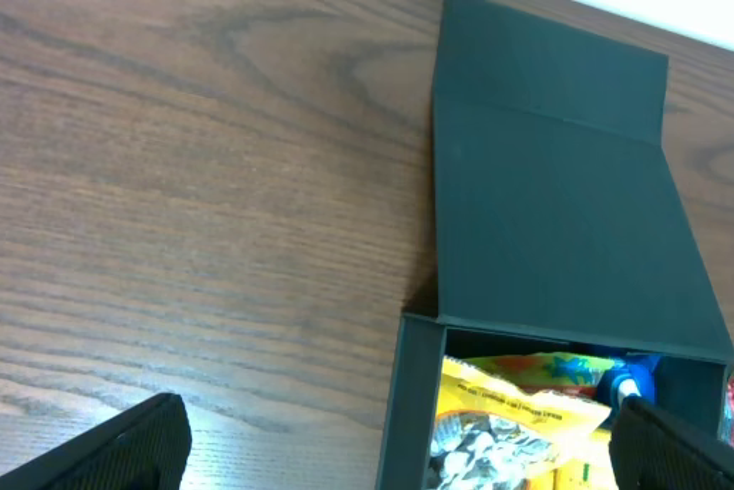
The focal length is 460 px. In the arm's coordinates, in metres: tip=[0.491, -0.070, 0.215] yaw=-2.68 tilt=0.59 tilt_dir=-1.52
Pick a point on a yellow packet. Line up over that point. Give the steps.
Yellow packet: at (508, 432)
Spot straight below the gripper: (309, 331)
Offset right in the image ~ 0.112 m
Offset up in the image ~ -0.055 m
Image right, in the arm's axes = (cos(yaw), sin(yaw)) = (cos(-2.68), sin(-2.68)) = (-0.895, -0.445)
Image up, in the arm's axes = (-sin(yaw), cos(yaw)) = (0.445, -0.895)
Move = offset right * image right + offset up * image up = 0.112 * (-0.895, -0.445) + (-0.055) * (0.445, -0.895) = (-0.125, -0.001) m
Goal = tip + move = (0.491, -0.070) + (-0.125, -0.001) = (0.366, -0.071) m
Length of the move = sqrt((-0.125)**2 + (-0.001)**2) = 0.125 m
Lined up before the move (within 0.02 m)? 0.125 >= 0.02, so no
